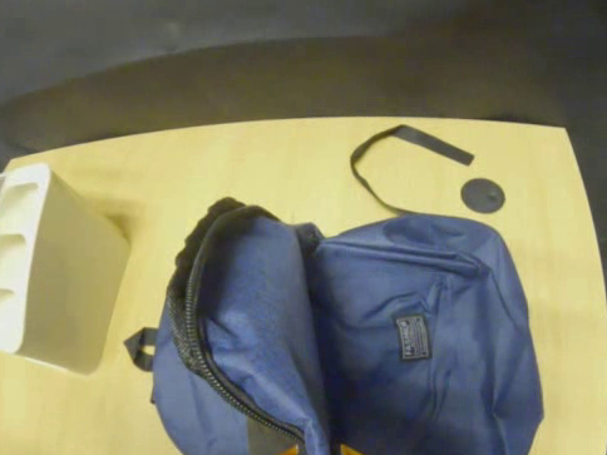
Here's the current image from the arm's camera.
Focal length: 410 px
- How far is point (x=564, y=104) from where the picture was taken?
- approx. 16.8 in
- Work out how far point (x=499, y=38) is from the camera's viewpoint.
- approx. 14.2 in
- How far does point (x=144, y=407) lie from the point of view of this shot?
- approx. 16.0 in
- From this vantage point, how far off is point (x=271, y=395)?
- approx. 5.3 in
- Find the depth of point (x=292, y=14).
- approx. 15.7 in
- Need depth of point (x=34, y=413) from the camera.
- approx. 17.2 in
